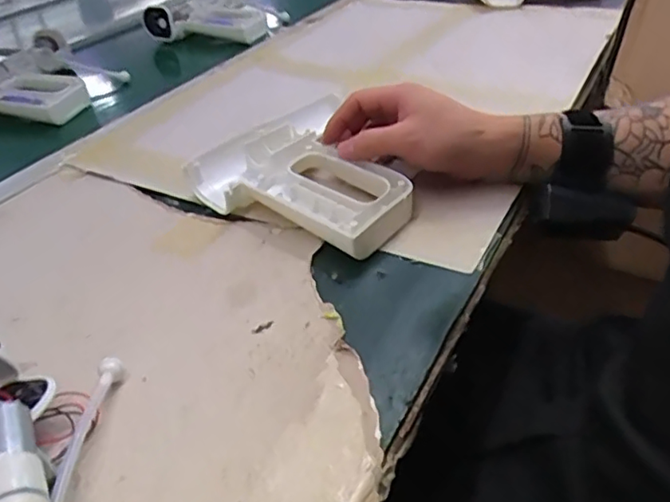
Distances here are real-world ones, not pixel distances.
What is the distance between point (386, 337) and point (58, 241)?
0.28 meters

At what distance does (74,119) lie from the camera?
0.73 meters

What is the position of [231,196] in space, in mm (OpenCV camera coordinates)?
(-81, -43, 471)

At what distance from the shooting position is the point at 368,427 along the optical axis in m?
0.31

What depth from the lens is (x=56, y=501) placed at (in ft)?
0.93

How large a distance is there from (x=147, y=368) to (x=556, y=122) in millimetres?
339

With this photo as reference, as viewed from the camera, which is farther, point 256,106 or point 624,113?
point 256,106

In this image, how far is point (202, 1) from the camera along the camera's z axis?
100.2 cm

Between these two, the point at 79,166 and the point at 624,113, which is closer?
the point at 624,113

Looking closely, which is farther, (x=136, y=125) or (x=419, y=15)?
(x=419, y=15)

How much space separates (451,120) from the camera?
0.45 metres

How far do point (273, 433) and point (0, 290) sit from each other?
0.782 ft

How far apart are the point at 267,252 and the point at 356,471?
0.20 metres

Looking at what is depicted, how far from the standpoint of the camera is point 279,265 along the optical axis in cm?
43.0

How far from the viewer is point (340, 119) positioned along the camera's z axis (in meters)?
0.50

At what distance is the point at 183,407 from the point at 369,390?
0.336ft

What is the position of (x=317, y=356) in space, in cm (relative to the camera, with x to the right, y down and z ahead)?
(-1.0, 6.2, 35.3)

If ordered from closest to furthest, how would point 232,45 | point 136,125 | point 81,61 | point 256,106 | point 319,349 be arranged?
point 319,349 < point 136,125 < point 256,106 < point 81,61 < point 232,45

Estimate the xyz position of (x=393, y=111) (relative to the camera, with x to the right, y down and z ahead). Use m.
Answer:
(0.047, -0.112, 0.479)

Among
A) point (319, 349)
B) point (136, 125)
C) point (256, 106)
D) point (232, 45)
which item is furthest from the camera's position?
point (232, 45)

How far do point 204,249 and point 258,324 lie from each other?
0.336 feet

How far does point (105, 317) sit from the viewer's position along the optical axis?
40.3 cm

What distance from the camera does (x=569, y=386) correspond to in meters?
0.42
